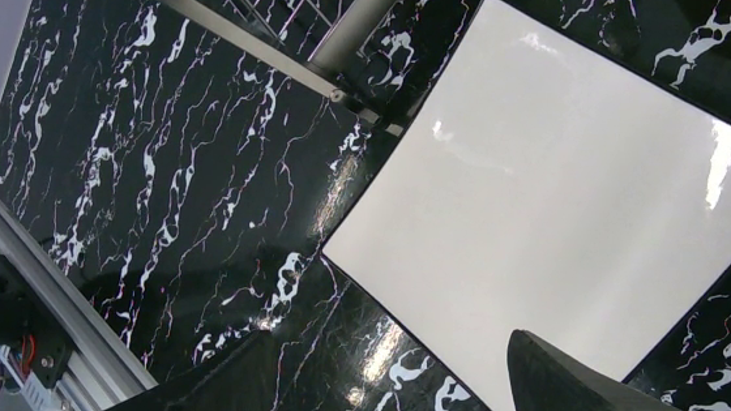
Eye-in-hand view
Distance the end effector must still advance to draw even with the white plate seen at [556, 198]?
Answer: 152 millimeters
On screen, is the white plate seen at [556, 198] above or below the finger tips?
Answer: above
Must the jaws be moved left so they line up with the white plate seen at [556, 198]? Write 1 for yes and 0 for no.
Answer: 0
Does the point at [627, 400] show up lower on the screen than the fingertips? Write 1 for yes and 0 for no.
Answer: 1
